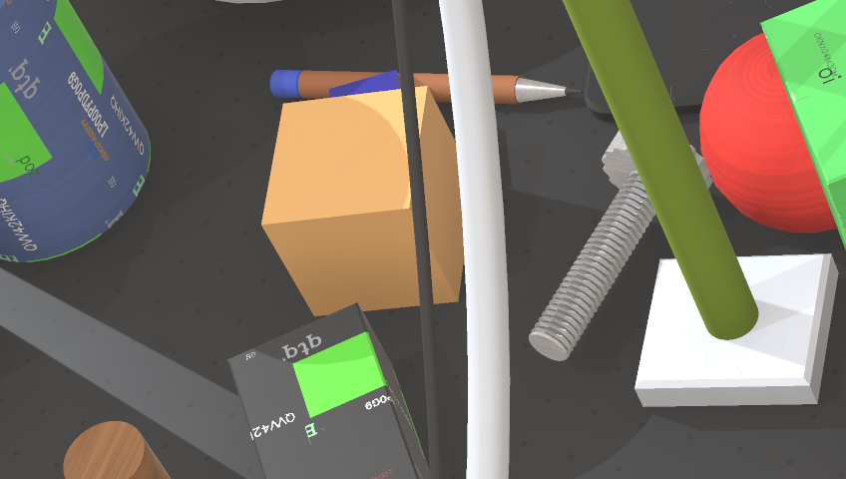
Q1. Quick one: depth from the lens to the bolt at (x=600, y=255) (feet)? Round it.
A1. 4 ft

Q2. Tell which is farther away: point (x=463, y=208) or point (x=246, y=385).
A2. point (x=246, y=385)

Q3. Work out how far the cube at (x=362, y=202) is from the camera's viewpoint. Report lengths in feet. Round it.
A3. 4 ft

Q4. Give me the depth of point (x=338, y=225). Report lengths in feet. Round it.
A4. 4 ft

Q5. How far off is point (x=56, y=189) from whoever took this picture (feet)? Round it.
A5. 4 ft

